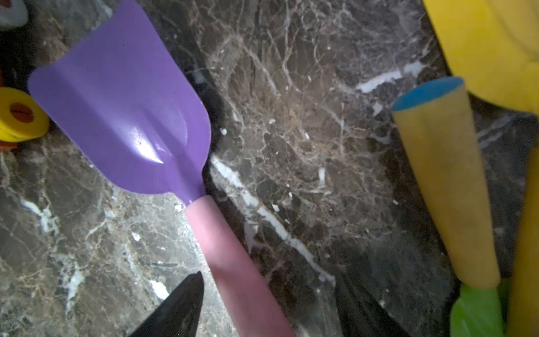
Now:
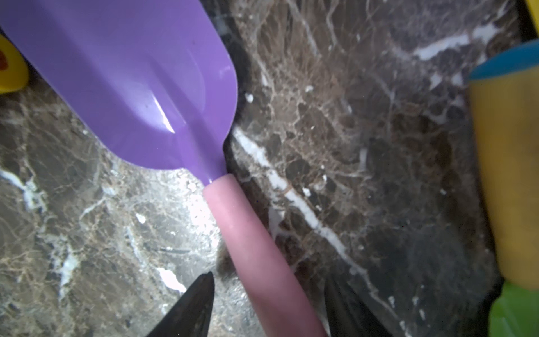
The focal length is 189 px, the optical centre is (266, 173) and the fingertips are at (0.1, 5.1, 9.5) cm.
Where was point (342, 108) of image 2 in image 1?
[300, 135]
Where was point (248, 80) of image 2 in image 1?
[222, 117]
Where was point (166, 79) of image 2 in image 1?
[155, 121]
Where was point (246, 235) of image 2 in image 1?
[219, 246]
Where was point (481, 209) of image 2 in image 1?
[430, 216]
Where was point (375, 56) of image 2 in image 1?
[324, 92]
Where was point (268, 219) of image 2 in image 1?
[243, 233]
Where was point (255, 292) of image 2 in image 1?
[229, 298]
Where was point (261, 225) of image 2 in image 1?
[234, 237]
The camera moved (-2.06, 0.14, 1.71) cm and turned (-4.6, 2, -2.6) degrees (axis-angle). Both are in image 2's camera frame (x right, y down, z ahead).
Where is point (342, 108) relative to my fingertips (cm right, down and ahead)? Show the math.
In image 1: (300, 135)
Lens distortion: small
Corrected for the turn = (300, 135) rotated by (4.6, -2, 2.6) degrees = (296, 121)
Disparity in x = 296 - 342 = -46 px
Pixels from centre = 296 - 266 = 30 px
Depth = (focal length * move right - pixels from centre * move ahead) / disparity = (189 * (-2.06) - 30 * 1.71) / (-46) = (-389.34 - 51.3) / (-46) = -440.64 / (-46) = 9.6 cm
Right of the camera ≈ 3.8 cm
Down from the camera ≈ -3.1 cm
From the fingertips = (right, down, depth) - fingertips = (3.8, -3.1, 9.6) - (0.1, 5.1, 9.5) = (3.7, -8.2, 0.1) cm
Would closing now pinch that exact spot? no
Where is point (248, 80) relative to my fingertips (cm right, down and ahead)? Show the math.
In image 1: (222, 117)
Lens distortion: small
Corrected for the turn = (222, 117) rotated by (4.6, -2, 2.6) degrees = (217, 97)
Disparity in x = 217 - 248 = -31 px
Pixels from centre = 217 - 266 = -49 px
Depth = (focal length * move right - pixels from centre * move ahead) / disparity = (189 * (-2.06) - (-49) * 1.71) / (-31) = (-389.34 - (-83.79)) / (-31) = -305.55 / (-31) = 9.9 cm
Right of the camera ≈ -1.0 cm
Down from the camera ≈ -4.5 cm
From the fingertips = (right, down, depth) - fingertips = (-1.0, -4.5, 9.9) - (0.1, 5.1, 9.5) = (-1.1, -9.6, 0.4) cm
Would closing now pinch that exact spot? no
